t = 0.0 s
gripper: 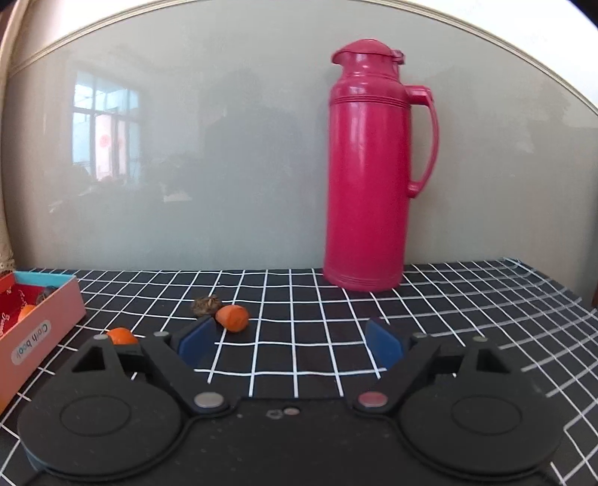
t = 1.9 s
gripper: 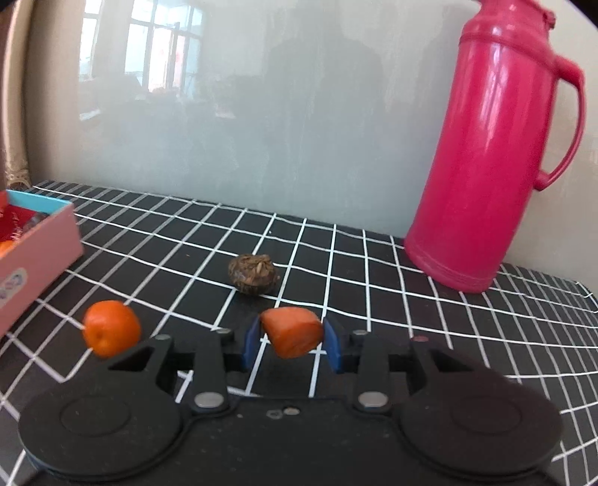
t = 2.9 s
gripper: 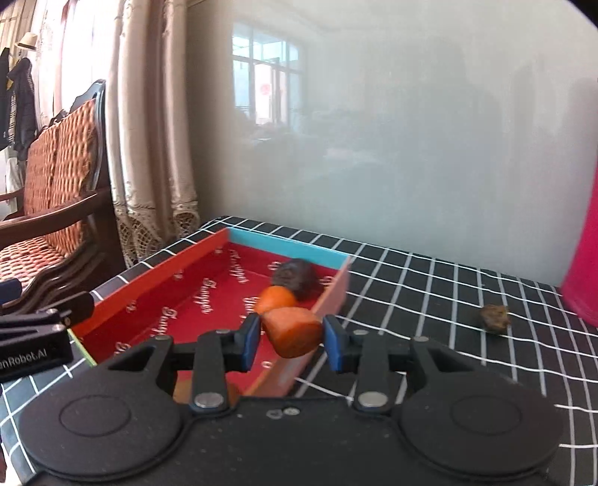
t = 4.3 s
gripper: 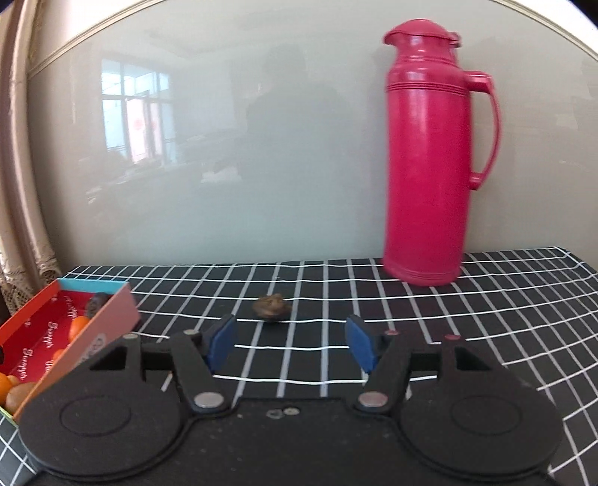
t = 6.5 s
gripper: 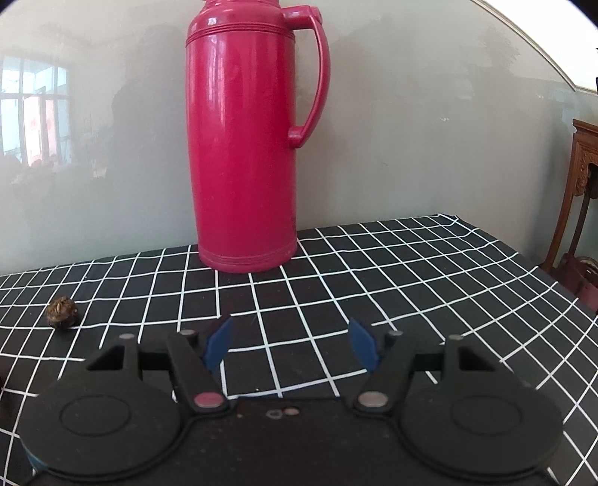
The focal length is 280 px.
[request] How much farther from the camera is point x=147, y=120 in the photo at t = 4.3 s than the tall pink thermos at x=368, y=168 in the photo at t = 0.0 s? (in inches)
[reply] 2.5
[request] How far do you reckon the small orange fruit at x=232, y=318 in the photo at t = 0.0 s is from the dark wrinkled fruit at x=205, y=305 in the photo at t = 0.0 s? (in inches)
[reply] 1.7
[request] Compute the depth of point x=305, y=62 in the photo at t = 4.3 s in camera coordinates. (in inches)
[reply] 14.8
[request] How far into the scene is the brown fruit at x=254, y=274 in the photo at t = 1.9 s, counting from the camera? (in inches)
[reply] 8.7
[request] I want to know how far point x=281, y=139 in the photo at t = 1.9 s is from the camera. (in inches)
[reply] 13.9
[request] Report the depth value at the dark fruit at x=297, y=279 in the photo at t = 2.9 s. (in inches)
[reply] 12.0
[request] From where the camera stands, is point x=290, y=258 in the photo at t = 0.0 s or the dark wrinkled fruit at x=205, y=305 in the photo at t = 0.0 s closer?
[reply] dark wrinkled fruit at x=205, y=305 in the photo at t = 0.0 s
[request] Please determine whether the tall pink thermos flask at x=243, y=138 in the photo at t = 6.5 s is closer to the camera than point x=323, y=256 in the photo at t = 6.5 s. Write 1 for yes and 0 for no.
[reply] 1
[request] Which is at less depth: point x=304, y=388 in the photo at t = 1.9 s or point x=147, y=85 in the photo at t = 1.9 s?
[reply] point x=304, y=388 in the photo at t = 1.9 s
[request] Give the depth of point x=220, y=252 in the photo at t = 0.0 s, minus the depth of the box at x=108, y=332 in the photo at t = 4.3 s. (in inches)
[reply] 9.4
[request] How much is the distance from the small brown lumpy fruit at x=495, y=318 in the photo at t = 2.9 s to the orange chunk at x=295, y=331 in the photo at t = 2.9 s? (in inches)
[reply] 10.3
